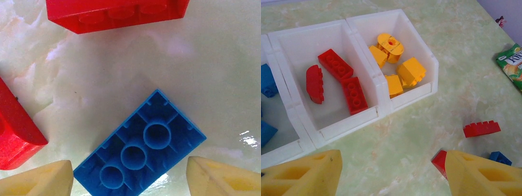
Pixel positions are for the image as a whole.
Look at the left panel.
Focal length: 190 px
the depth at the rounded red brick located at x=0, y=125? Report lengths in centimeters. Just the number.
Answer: 10.7
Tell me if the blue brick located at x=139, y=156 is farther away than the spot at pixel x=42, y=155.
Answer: Nope.
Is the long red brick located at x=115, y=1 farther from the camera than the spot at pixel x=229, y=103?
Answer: Nope.
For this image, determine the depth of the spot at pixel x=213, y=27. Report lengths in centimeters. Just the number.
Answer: 10.0
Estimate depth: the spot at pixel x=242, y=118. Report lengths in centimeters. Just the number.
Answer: 10.3
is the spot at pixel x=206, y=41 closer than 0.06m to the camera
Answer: Nope.
